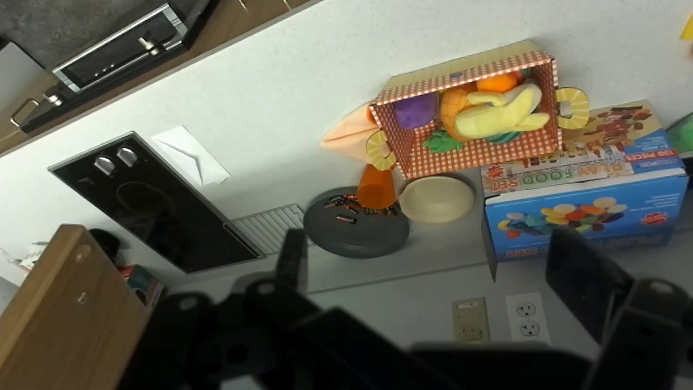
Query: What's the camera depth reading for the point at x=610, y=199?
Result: 70 cm
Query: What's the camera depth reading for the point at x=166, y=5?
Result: 105 cm
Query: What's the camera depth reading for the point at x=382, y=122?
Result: 76 cm
